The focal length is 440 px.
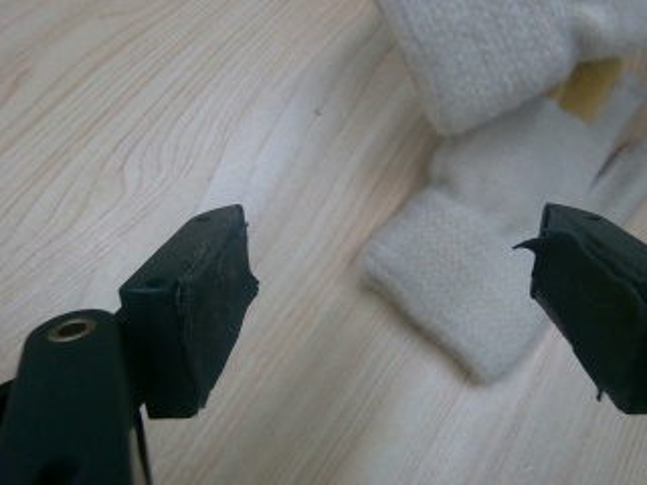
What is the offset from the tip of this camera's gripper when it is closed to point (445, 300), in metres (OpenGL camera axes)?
(0.034, -0.027, -0.063)

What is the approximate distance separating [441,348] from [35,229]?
6.84 inches

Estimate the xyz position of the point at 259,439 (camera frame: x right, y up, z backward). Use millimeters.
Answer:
(-23, -73, -164)

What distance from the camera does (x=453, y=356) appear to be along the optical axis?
175 mm

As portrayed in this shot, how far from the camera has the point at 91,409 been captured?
2.29 inches

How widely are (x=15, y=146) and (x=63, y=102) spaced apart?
0.095 feet

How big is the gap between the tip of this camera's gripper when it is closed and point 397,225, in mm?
76

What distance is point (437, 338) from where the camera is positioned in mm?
171

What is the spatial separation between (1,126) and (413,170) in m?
0.19

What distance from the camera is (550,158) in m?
0.19

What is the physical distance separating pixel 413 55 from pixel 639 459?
18.2 cm

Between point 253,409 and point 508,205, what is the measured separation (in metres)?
0.13

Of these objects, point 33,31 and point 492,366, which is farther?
point 33,31

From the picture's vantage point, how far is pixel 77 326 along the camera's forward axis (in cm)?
7.5

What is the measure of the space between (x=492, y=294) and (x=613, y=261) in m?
0.10

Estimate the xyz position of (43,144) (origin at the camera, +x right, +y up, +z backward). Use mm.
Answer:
(-123, 43, -205)

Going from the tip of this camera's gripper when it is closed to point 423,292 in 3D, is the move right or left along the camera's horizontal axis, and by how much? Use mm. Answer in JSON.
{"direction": "right", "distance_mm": 25}

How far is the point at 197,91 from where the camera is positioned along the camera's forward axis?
220mm

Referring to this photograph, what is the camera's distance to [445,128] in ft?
0.51

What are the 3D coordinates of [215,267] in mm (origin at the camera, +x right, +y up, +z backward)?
(-20, -5, -86)

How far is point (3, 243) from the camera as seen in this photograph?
188 mm

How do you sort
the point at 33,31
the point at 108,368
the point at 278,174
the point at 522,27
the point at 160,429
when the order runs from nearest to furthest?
the point at 108,368 → the point at 522,27 → the point at 160,429 → the point at 278,174 → the point at 33,31

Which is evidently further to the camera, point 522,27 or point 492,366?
point 492,366

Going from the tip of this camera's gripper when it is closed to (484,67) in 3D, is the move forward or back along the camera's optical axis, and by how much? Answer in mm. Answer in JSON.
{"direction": "forward", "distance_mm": 35}

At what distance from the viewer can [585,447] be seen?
16.7 cm

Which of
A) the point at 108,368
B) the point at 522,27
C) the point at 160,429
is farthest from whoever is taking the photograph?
the point at 160,429
